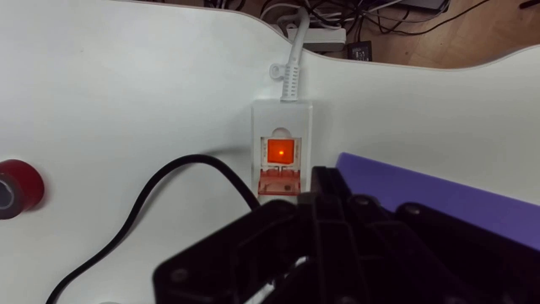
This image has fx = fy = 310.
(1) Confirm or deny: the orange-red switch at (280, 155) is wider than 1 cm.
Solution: Yes
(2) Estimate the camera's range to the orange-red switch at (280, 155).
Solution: 25.1 cm
